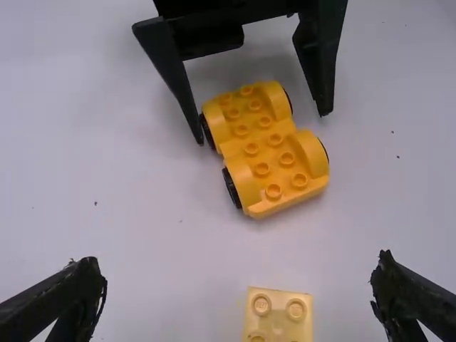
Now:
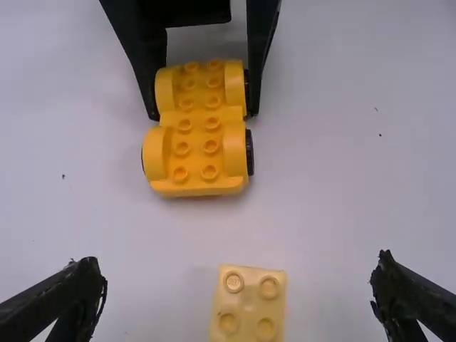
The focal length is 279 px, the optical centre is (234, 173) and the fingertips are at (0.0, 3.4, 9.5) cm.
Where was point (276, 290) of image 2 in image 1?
[304, 312]
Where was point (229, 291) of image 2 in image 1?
[257, 313]
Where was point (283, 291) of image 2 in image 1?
[310, 313]
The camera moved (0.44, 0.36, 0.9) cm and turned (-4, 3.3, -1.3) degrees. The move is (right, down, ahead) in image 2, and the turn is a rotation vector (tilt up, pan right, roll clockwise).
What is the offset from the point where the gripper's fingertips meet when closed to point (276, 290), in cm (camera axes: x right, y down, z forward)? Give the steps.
Match in image 1: (304, 312)
Lens distortion: small
With the camera's turn undone = (304, 312) rotated by (4, -3.3, 1.3) degrees = (282, 288)
Parallax in x = 282 - 276 = 6 px, too small to triangulate
Estimated depth: about 12.5 cm
Right of the camera = (x - centre x) * depth / focal length = (276 - 234) * 12.5 / 279 = 1.9 cm
Down from the camera = (y - centre y) * depth / focal length = (290 - 173) * 12.5 / 279 = 5.2 cm
From the fingertips = (right, down, depth) - fingertips = (1.9, 5.2, 12.5) - (0.0, 3.4, 9.5) = (1.9, 1.8, 3.0) cm
Would the fingertips close on that exact spot? no
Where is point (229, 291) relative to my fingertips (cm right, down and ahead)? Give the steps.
Match in image 1: (257, 313)
Lens distortion: small
With the camera's turn undone = (257, 313) rotated by (4, -3.3, 1.3) degrees = (238, 289)
Parallax in x = 238 - 229 = 9 px, too small to triangulate
Estimated depth: about 12.6 cm
Right of the camera = (x - centre x) * depth / focal length = (229 - 234) * 12.6 / 279 = -0.2 cm
Down from the camera = (y - centre y) * depth / focal length = (291 - 173) * 12.6 / 279 = 5.3 cm
From the fingertips = (right, down, depth) - fingertips = (-0.2, 5.3, 12.6) - (0.0, 3.4, 9.5) = (-0.2, 1.9, 3.1) cm
Would the fingertips close on that exact spot? no
